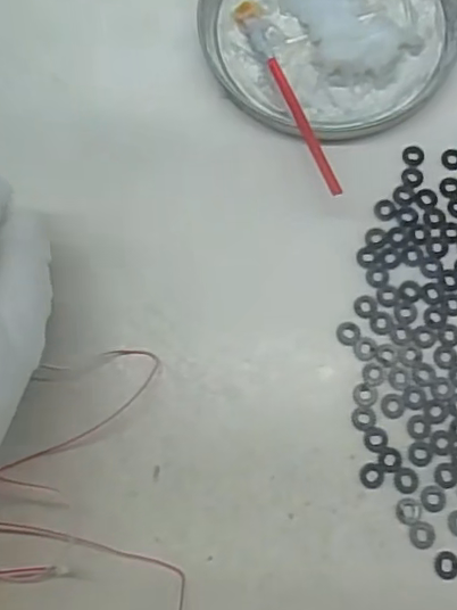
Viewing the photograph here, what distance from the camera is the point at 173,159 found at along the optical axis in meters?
0.32

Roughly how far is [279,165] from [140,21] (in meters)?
0.12

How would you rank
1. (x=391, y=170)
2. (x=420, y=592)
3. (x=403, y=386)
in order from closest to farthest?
(x=420, y=592) → (x=403, y=386) → (x=391, y=170)

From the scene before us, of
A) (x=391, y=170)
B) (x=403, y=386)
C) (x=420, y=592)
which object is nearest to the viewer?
(x=420, y=592)

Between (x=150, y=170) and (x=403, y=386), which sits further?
(x=150, y=170)

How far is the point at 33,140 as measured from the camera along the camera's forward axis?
33.0 cm

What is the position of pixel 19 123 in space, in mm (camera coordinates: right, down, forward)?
(-103, -91, 335)

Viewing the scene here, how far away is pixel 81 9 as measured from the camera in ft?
1.15

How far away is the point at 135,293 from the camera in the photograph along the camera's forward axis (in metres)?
0.30

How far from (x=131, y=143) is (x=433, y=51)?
0.16 m

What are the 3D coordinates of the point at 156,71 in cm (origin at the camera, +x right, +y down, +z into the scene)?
(-3.6, -12.1, 33.6)

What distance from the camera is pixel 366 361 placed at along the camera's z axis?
0.28m

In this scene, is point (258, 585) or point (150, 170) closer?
point (258, 585)

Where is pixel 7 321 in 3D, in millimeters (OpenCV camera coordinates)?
(-78, 6, 240)

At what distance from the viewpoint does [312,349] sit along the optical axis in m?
0.28

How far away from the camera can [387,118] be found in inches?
12.15

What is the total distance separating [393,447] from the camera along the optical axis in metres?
0.27

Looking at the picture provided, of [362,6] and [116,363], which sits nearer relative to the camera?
[116,363]

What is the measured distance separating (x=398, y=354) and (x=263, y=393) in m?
0.06

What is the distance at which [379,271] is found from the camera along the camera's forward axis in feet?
0.94

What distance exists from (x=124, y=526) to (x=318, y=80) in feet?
0.75

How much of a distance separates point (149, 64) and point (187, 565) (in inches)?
9.60

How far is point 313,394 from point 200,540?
0.08m
